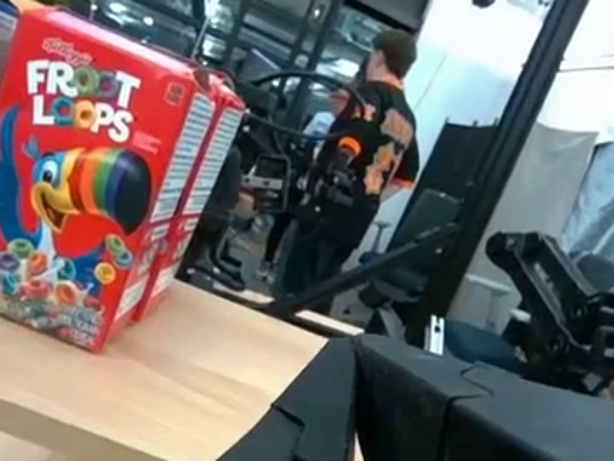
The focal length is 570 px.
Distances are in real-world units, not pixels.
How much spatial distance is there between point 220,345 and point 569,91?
404.9cm

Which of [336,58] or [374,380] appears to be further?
[336,58]

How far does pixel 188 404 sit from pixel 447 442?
18.6 cm

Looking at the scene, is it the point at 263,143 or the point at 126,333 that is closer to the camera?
the point at 126,333

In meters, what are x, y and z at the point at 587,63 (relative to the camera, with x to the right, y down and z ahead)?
(1.854, -1.101, 3.806)

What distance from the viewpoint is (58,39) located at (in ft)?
0.723

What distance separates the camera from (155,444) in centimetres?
19.3

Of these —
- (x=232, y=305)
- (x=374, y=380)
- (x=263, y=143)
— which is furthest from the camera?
(x=263, y=143)

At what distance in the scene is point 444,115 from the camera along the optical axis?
473.1 centimetres

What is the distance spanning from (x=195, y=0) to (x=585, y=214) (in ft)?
11.387

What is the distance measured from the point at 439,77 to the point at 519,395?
4971mm

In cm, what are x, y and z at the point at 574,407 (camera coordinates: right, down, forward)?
(2.9, 1.9, 6.0)

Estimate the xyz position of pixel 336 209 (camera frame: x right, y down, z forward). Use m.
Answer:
(0.117, -0.080, 2.274)

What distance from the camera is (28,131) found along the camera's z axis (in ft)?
0.737

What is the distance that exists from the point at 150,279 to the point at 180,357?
0.041 m

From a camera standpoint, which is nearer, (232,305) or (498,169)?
(232,305)

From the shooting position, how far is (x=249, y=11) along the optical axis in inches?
188.42

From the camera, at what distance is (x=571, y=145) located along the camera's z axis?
127.04 inches

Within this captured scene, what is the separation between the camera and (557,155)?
326.3 centimetres

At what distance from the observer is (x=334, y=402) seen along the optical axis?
0.073 metres

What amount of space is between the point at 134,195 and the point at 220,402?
94 millimetres

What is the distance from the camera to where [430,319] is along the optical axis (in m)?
0.821

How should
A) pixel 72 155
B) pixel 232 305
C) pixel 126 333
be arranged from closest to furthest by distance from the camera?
pixel 72 155 → pixel 126 333 → pixel 232 305
